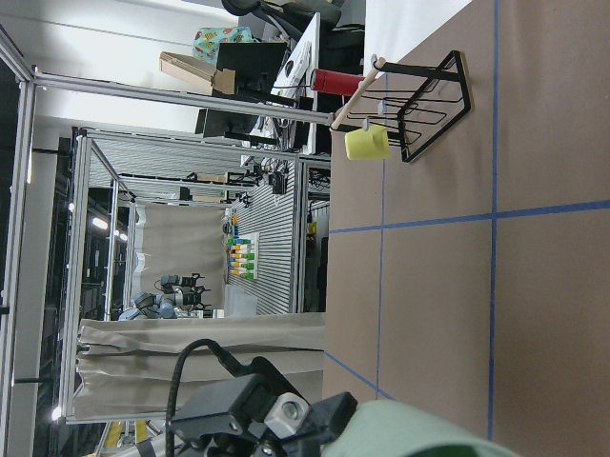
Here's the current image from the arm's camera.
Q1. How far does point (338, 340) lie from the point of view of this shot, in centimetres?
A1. 135.5

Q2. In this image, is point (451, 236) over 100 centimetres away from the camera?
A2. nope

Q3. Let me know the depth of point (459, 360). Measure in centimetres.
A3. 78.6

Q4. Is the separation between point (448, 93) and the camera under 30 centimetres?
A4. nope

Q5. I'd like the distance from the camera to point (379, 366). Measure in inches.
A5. 42.6

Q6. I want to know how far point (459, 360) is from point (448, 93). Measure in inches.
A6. 19.8

